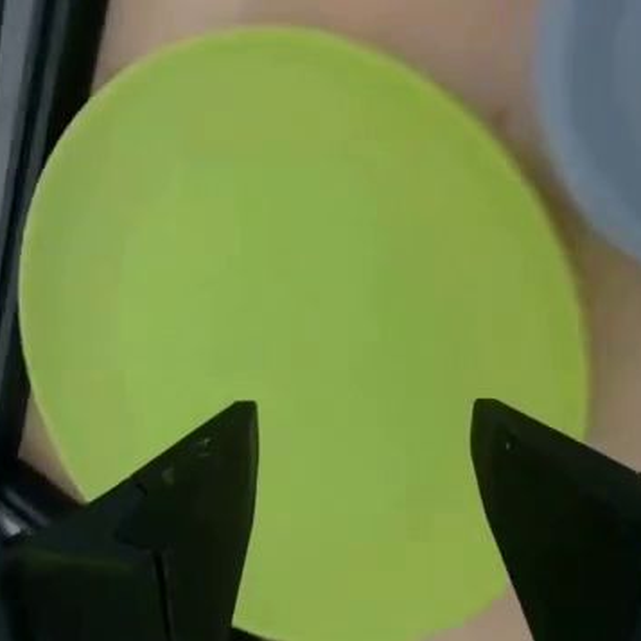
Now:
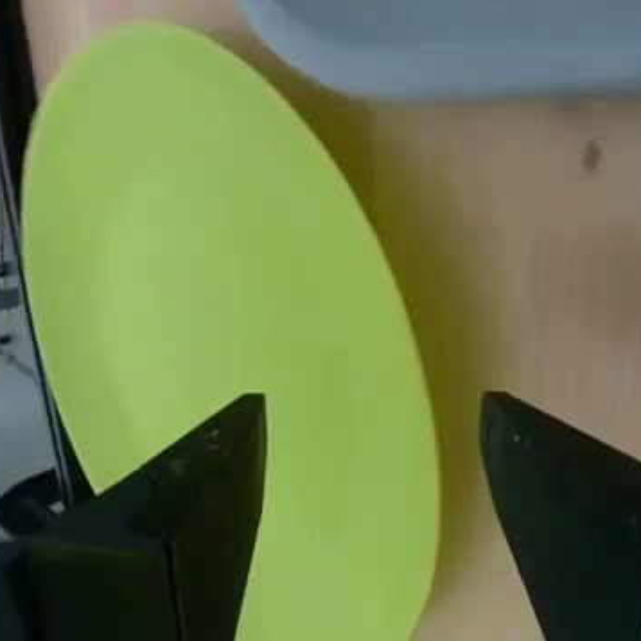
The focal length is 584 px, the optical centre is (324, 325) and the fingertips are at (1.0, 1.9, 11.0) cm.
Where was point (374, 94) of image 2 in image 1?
[627, 247]
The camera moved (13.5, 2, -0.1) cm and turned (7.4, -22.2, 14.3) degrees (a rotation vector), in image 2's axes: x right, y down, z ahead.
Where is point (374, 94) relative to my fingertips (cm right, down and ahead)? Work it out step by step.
In image 1: (627, 247)
Lens distortion: small
Without the rotation = (627, 247) rotated by (-7.4, 22.2, -14.3) degrees = (961, 179)
Parallax in x = 961 - 374 = 587 px
Pixels from centre = 961 - 324 = 637 px
Depth = (focal length · move right - pixels from centre · move ahead) / parallax = (584 · 13.5 - 637 · (-0.1)) / 587 = (7884 - (-63.7)) / 587 = 7947.7 / 587 = 13.5 cm
Right of the camera = (x - centre x) · depth / focal length = (374 - 324) · 13.5 / 584 = 1.2 cm
Down from the camera = (y - centre y) · depth / focal length = (94 - 325) · 13.5 / 584 = -5.3 cm
Offset = (right, down, depth) - fingertips = (1.2, -5.3, 13.5) - (1.0, 1.9, 11.0) = (0.2, -7.2, 2.5) cm
If I closed now, would that point be between the fingertips? no
